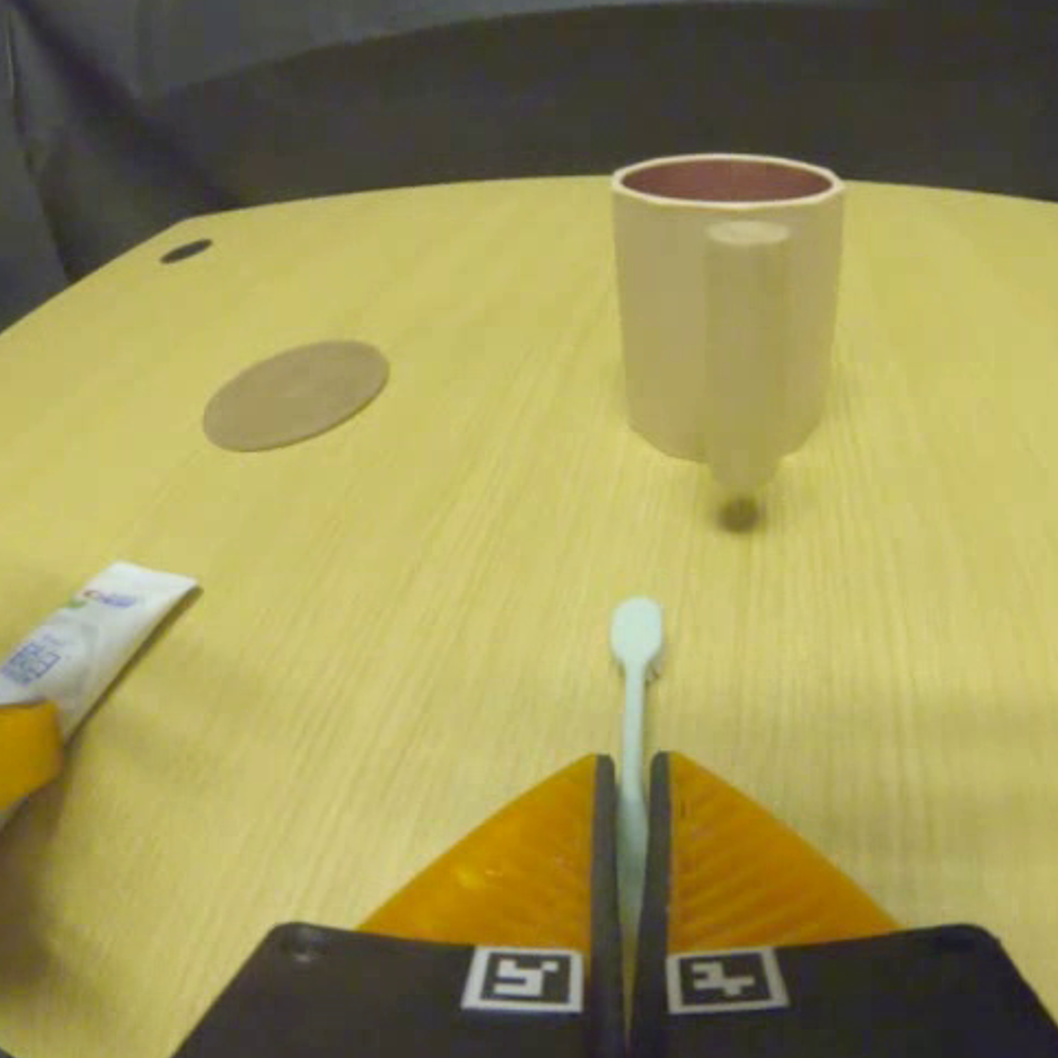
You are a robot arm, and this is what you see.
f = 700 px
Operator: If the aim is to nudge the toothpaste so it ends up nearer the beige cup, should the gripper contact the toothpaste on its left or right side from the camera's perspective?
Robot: Left.
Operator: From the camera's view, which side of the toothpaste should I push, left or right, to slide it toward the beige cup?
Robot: Left.
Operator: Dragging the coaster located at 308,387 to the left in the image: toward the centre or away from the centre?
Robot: Away from the centre.
